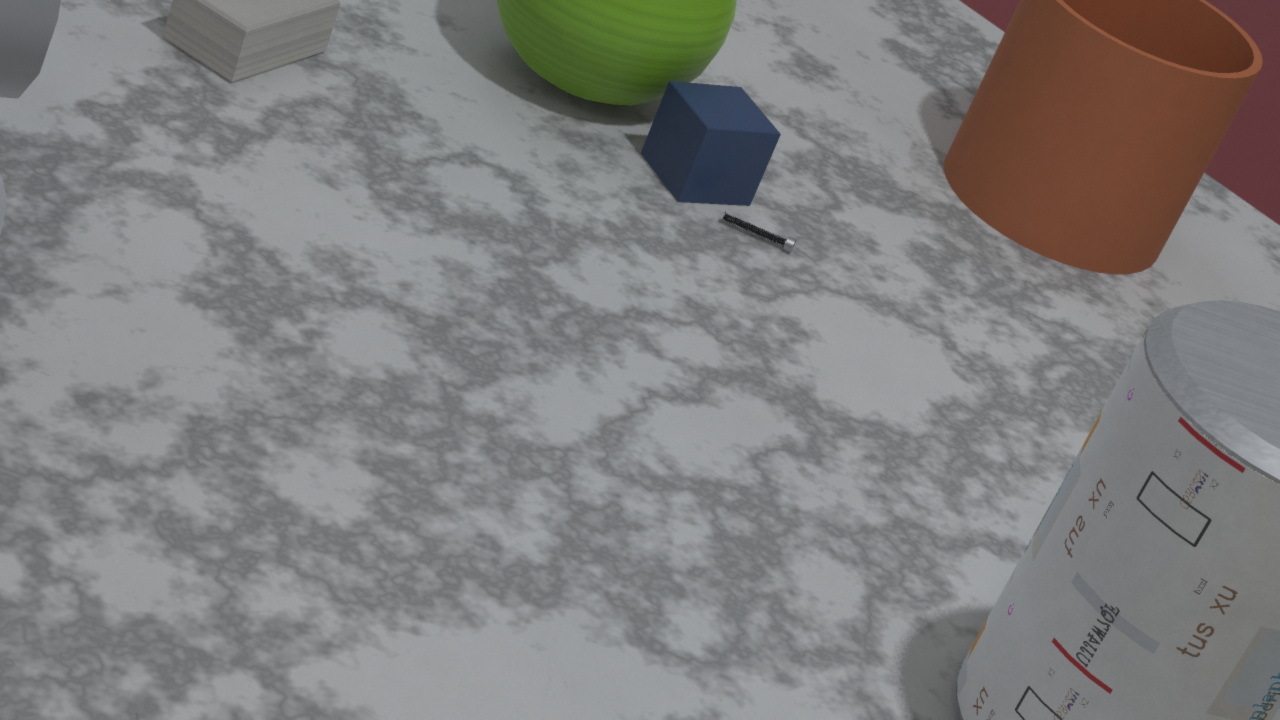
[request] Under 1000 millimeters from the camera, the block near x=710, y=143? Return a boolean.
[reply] true
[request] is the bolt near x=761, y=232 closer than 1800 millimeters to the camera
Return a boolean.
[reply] true
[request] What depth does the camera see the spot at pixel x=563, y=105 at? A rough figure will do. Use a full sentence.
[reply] The camera sees the spot at pixel x=563, y=105 at a depth of 751 millimeters.
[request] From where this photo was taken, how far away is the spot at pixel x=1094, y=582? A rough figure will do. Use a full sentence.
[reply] In this image, the depth of the spot at pixel x=1094, y=582 is roughly 513 millimeters.
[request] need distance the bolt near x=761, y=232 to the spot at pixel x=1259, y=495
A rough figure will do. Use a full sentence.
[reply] The distance from the bolt near x=761, y=232 to the spot at pixel x=1259, y=495 is 262 millimeters.
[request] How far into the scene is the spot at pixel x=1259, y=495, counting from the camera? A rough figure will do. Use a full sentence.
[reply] The spot at pixel x=1259, y=495 sits 483 millimeters from the camera.
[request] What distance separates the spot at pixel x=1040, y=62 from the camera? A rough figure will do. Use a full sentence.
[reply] In camera coordinates, the spot at pixel x=1040, y=62 has a depth of 762 millimeters.
